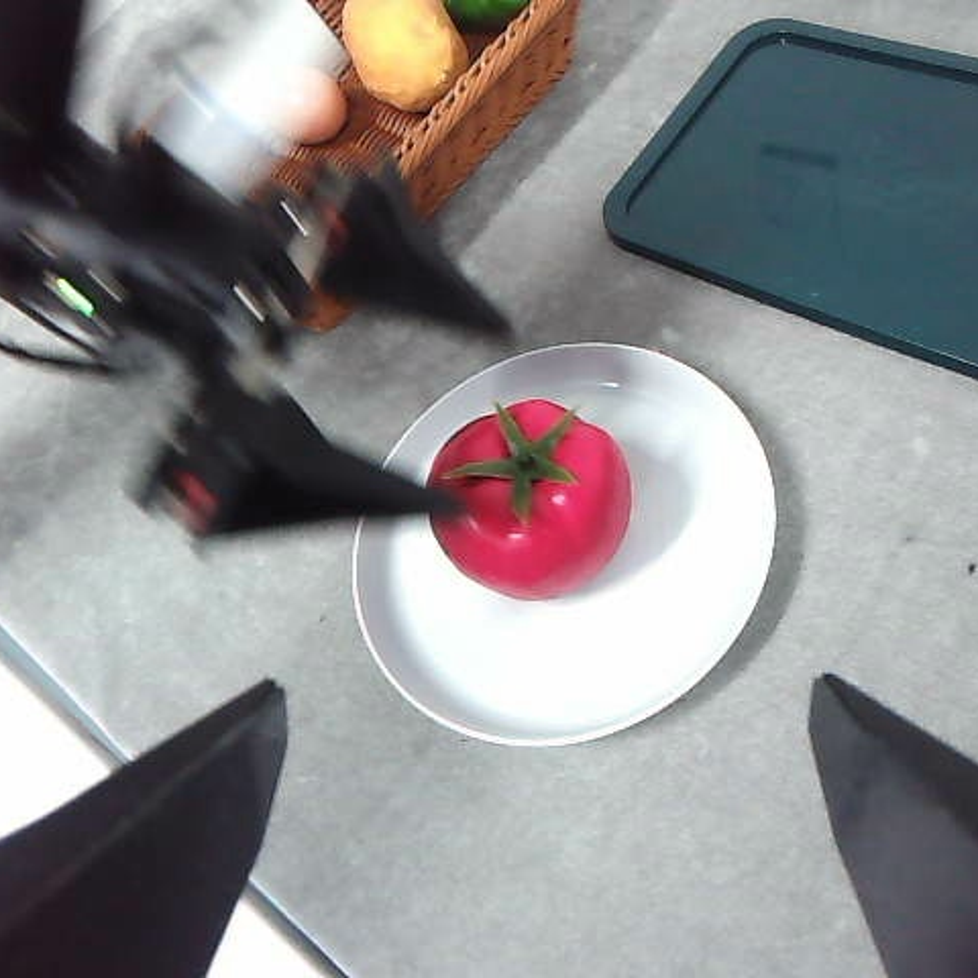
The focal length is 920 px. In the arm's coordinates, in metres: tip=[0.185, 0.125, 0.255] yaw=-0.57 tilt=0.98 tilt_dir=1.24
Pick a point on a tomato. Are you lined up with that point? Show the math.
Tomato: pixel (532, 498)
Going straight down, the gripper lands at: (777, 933)
Offset right in the image ≈ -0.061 m
Offset up in the image ≈ 0.136 m
Image right, in the arm's axes = (cos(yaw), sin(yaw)) = (cos(-0.57), sin(-0.57)) = (0.842, -0.540)
Image up, in the arm's axes = (-sin(yaw), cos(yaw)) = (0.540, 0.842)
Move = offset right × image right + offset up × image up = -0.061 × (0.842, -0.540) + 0.136 × (0.540, 0.842) = (0.022, 0.147) m
New position = tip + move = (0.185, 0.125) + (0.022, 0.147) = (0.207, 0.272) m
Length of the move = √(0.022² + 0.147²) = 0.149 m
Lined up (within 0.02 m)? 0.149 ≥ 0.02, so no
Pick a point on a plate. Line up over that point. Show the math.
Plate: pixel (665, 591)
Going straight down, the gripper lands at: (777, 933)
Offset right in the image ≈ -0.027 m
Offset up in the image ≈ 0.124 m
Image right, in the arm's axes = (cos(yaw), sin(yaw)) = (cos(-0.57), sin(-0.57)) = (0.842, -0.540)
Image up, in the arm's axes = (-sin(yaw), cos(yaw)) = (0.540, 0.842)
Move = offset right × image right + offset up × image up = -0.027 × (0.842, -0.540) + 0.124 × (0.540, 0.842) = (0.044, 0.119) m
New position = tip + move = (0.185, 0.125) + (0.044, 0.119) = (0.229, 0.244) m
Length of the move = √(0.044² + 0.119²) = 0.127 m
Already lined up (within 0.02 m)? 0.127 ≥ 0.02, so no
